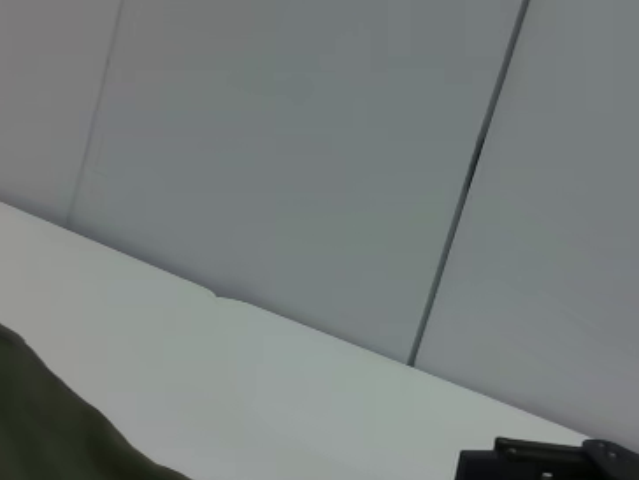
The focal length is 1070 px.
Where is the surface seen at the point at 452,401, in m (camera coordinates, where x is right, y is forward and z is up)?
(0.103, 0.839, -0.126)

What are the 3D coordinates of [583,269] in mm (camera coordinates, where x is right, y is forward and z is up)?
(206, 851, -24)

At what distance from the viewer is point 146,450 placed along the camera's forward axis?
1.851ft

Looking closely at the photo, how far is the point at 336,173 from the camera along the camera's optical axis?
0.925 metres

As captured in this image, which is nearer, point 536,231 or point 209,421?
point 209,421

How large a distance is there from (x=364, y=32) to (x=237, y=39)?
0.119 metres

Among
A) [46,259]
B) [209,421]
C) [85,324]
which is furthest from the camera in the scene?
[46,259]

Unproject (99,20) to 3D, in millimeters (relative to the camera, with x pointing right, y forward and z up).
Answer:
(-208, 1009, 208)

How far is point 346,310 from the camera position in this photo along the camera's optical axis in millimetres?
928

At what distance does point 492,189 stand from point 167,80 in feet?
1.046

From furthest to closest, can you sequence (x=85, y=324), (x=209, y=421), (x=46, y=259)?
(x=46, y=259)
(x=85, y=324)
(x=209, y=421)

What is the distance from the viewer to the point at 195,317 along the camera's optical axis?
862mm

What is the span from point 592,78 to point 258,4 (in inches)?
11.59

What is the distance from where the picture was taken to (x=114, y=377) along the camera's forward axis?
0.662 meters

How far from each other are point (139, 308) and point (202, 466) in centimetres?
28.9

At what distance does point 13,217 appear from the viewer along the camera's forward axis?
3.337 ft

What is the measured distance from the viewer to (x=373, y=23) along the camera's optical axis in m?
0.905

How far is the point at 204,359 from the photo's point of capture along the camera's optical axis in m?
0.756

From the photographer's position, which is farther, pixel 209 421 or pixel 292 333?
pixel 292 333

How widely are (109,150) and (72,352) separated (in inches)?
14.51

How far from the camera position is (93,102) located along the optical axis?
1.017 m

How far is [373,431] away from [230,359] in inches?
4.94
